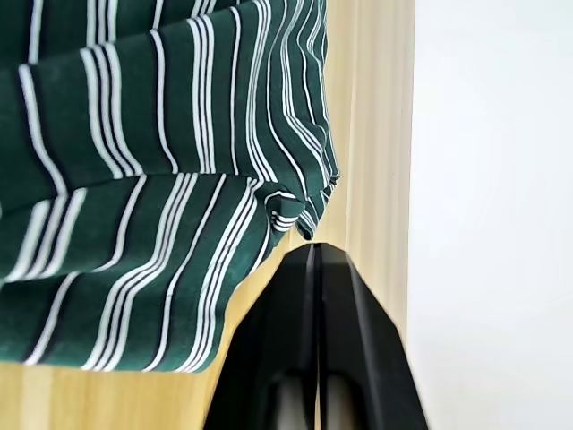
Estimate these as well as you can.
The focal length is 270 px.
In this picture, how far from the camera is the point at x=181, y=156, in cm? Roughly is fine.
About 11 cm.
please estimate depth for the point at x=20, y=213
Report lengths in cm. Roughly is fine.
About 7 cm.
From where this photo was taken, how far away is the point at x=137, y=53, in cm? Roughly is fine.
About 9 cm.
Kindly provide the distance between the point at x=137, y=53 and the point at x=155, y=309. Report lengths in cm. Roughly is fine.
About 9 cm.
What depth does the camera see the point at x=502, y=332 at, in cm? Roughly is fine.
About 56 cm.
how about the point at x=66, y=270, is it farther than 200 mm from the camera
No.
